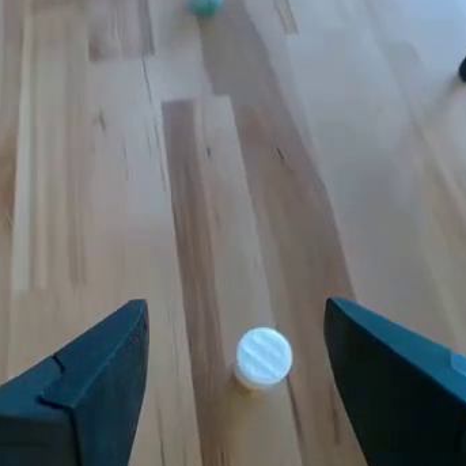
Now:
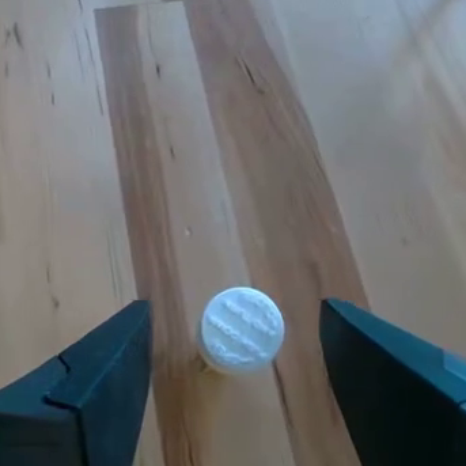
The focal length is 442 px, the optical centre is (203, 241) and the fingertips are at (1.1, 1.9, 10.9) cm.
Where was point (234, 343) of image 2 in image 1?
[259, 366]
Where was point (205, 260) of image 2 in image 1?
[240, 305]
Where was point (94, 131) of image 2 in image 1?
[158, 201]
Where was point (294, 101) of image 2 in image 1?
[316, 179]
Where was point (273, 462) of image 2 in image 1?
[287, 465]
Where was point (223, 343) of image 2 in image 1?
[251, 366]
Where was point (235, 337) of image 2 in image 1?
[260, 362]
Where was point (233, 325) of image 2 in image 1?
[258, 353]
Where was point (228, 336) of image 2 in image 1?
[255, 361]
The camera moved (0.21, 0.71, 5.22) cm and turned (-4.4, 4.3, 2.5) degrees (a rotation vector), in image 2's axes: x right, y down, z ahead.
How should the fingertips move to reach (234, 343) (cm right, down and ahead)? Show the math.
Match in image 1: (259, 366)
Lens distortion: small
Without the rotation = (259, 366) rotated by (4.4, -4.3, -2.5) degrees = (229, 328)
Parallax in y = 328 − 343 = -15 px
Pixels from centre = 328 − 241 = 87 px
Depth = (focal length × move down − pixels from centre × move ahead) / parallax = (442 × 0.71 − 87 × 5.22) / (-15) = (313.82 − 454.14) / (-15) = -140.32 / (-15) = 9.4 cm
Right of the camera = (x − centre x) × depth / focal length = (234 − 203) × 9.4 / 442 = 0.7 cm
Down from the camera = (y − centre y) × depth / focal length = (343 − 241) × 9.4 / 442 = 2.2 cm
Offset = (right, down, depth) − fingertips = (0.7, 2.2, 9.4) − (1.1, 1.9, 10.9) = (-0.4, 0.3, -1.5) cm
Between the fingers? yes
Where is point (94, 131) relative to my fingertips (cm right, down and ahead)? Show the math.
Match in image 1: (158, 201)
Lens distortion: small
Without the rotation = (158, 201) rotated by (4.4, -4.3, -2.5) degrees = (121, 169)
Parallax in y = 169 − 131 = 38 px
Pixels from centre = 169 − 241 = -72 px
Depth = (focal length × move down − pixels from centre × move ahead) / parallax = (442 × 0.71 − (-72) × 5.22) / 38 = (313.82 − (-375.84)) / 38 = 689.66 / 38 = 18.1 cm
Right of the camera = (x − centre x) × depth / focal length = (94 − 203) × 18.1 / 442 = -4.5 cm
Down from the camera = (y − centre y) × depth / focal length = (131 − 241) × 18.1 / 442 = -4.5 cm
Offset = (right, down, depth) − fingertips = (-4.5, -4.5, 18.1) − (1.1, 1.9, 10.9) = (-5.6, -6.4, 7.2) cm
Between the fingers? no
